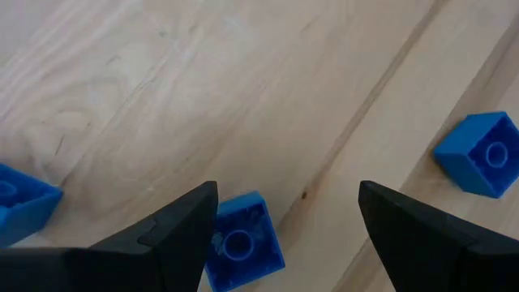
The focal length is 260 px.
Q1. Which way would a fan aimed from the small square blue plastic brick near x=246, y=256 at the small blue square block near x=476, y=154 push the air, left or right as seen by the camera?
[A] right [B] left
A1. A

Q2. Should I advise someone starting from the small blue square block near x=476, y=154 to search to the left in the image for the small square blue plastic brick near x=246, y=256?
[A] no [B] yes
A2. B

